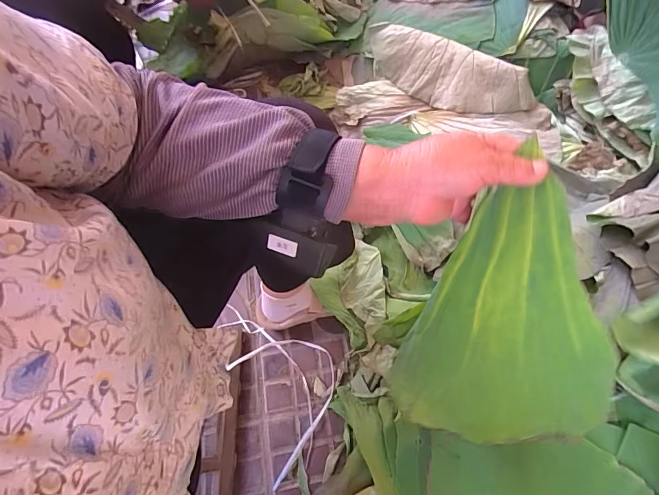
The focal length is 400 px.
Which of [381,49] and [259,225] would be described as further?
[381,49]

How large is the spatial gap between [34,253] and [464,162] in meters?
0.24

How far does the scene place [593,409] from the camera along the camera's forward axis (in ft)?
1.07

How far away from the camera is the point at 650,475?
0.42 metres

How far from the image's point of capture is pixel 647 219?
0.45 metres

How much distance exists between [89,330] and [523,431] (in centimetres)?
36.8

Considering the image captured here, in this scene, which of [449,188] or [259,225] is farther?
[259,225]

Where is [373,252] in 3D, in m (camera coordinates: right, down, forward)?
(0.079, 0.008, 0.672)

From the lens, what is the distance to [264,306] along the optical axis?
707 mm

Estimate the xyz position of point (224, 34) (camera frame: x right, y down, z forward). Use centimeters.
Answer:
(-21.7, -45.1, 87.1)

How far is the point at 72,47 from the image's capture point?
0.25 m

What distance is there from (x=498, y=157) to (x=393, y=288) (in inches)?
16.15

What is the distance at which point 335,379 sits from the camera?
674 millimetres

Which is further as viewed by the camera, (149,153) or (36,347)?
(149,153)

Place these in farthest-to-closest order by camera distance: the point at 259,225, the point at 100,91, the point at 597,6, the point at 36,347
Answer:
the point at 597,6 → the point at 259,225 → the point at 100,91 → the point at 36,347

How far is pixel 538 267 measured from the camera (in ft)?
0.97

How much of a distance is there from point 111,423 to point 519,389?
1.029 ft

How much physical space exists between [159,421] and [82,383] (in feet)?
0.20

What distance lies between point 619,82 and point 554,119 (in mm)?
112

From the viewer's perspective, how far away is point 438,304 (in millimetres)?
347

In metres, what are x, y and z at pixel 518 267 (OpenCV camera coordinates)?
(0.152, 0.016, 0.303)

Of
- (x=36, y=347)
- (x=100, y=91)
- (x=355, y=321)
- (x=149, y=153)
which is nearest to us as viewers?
(x=36, y=347)

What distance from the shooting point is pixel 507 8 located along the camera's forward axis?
0.76 meters
